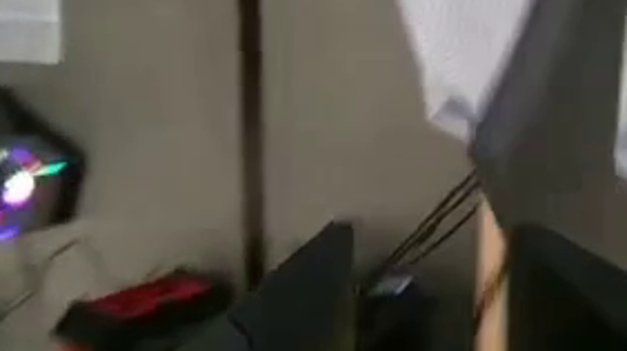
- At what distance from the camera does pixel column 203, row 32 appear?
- The camera depth at pixel column 203, row 32 is 1.74m.
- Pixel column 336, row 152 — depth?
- Seen from the camera, pixel column 336, row 152 lies at a depth of 1.53m.
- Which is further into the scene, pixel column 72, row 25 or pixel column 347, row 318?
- Of pixel column 72, row 25 and pixel column 347, row 318, the more remote from the camera is pixel column 72, row 25.
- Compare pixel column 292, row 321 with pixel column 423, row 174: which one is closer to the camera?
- Between pixel column 292, row 321 and pixel column 423, row 174, the one that comes first in depth is pixel column 292, row 321.
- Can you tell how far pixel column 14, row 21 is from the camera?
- From where the picture was taken, pixel column 14, row 21 is about 2.20m away.
